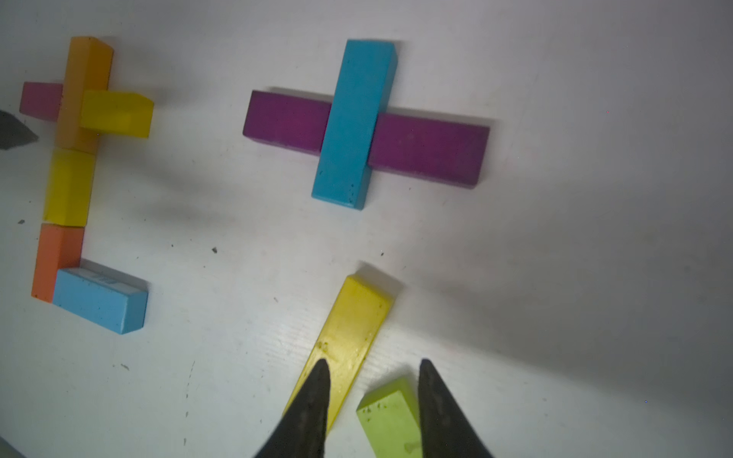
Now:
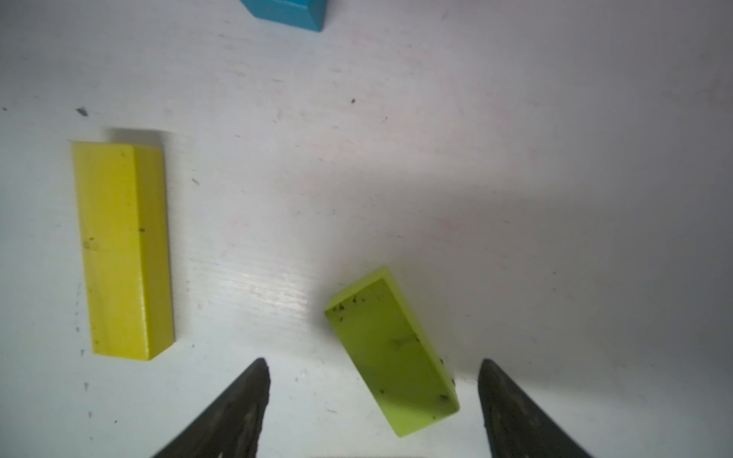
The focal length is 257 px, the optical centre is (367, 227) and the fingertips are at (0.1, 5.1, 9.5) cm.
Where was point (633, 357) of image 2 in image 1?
out of view
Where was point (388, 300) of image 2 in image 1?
[404, 410]
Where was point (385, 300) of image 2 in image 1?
[401, 409]
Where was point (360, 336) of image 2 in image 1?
[383, 437]
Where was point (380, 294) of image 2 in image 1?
[398, 404]
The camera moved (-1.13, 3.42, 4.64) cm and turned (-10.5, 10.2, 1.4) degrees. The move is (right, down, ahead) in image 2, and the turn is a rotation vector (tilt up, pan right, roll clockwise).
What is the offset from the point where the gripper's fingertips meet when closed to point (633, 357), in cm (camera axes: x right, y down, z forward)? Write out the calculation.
In image 1: out of view, so can't triangulate
Depth ≈ 11.0 cm
Right of the camera ≈ 11.4 cm
Down from the camera ≈ 5.2 cm
From the fingertips = (right, down, depth) - fingertips = (11.4, 5.2, 11.0) - (0.1, 5.1, 9.5) = (11.3, 0.1, 1.5) cm
Between the fingers? no
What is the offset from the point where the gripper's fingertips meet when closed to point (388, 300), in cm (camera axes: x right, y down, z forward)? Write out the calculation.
In image 1: (404, 410)
Lens distortion: small, but non-square pixels can throw off triangulation
Depth ≈ 9.7 cm
Right of the camera ≈ 0.8 cm
Down from the camera ≈ 2.6 cm
From the fingertips = (right, down, depth) - fingertips = (0.8, 2.6, 9.7) - (0.1, 5.1, 9.5) = (0.7, -2.5, 0.2) cm
Between the fingers? no
